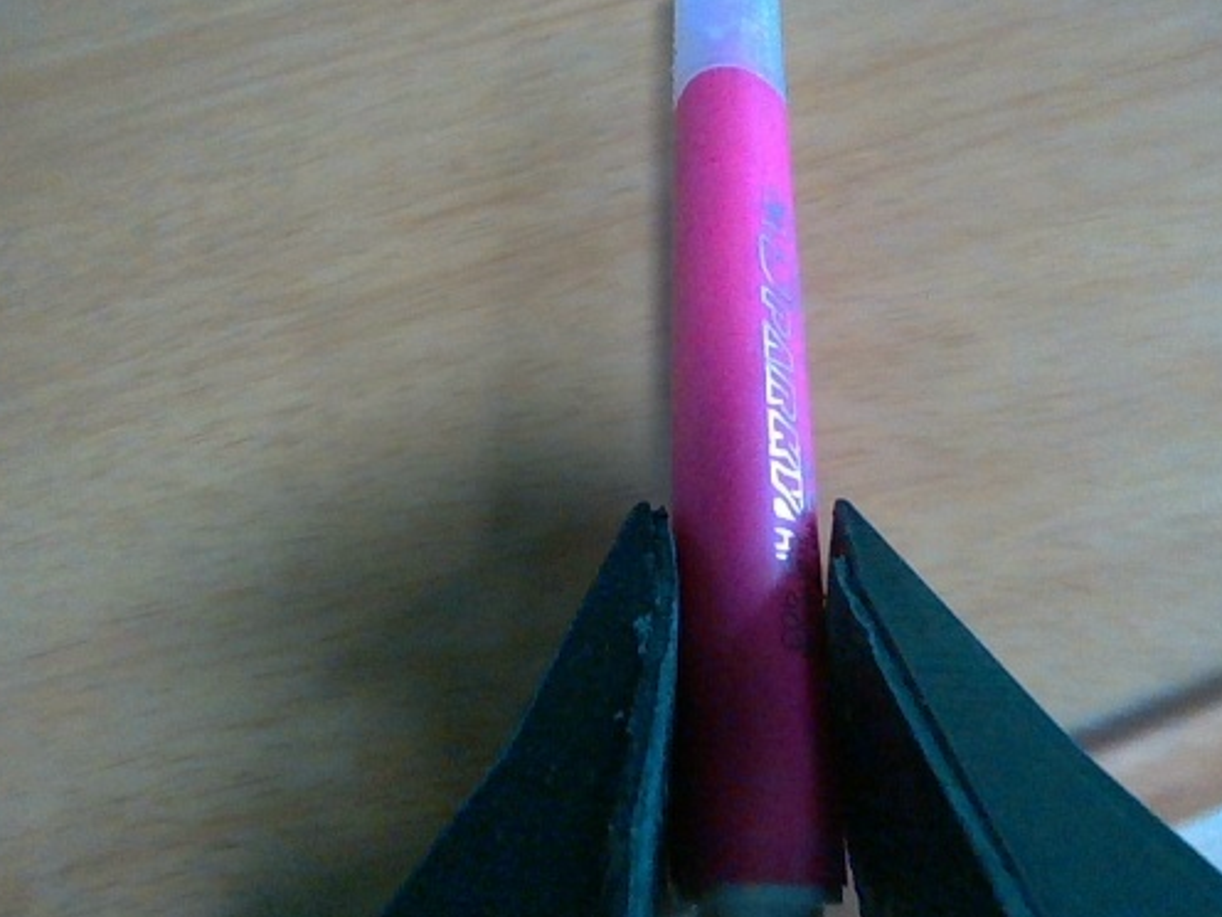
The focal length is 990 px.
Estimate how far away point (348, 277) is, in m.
0.144
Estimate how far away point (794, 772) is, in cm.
8.0
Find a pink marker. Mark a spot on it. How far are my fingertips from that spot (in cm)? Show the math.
Where the fingertips would meet: pixel (723, 564), depth ≈ 10.2 cm
Pink marker: pixel (755, 834), depth ≈ 7.7 cm
Ahead = object depth - fingertip depth = 7.7 - 10.2 = -2.5 cm
Right of the fingertips ≈ 0.0 cm
Down from the fingertips ≈ 1.6 cm
Straight-line distance = √(ahead² + right² + down²) = √((-2.5)² + 0.0² + 1.6²) = 3.0 cm
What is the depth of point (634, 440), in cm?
12.7
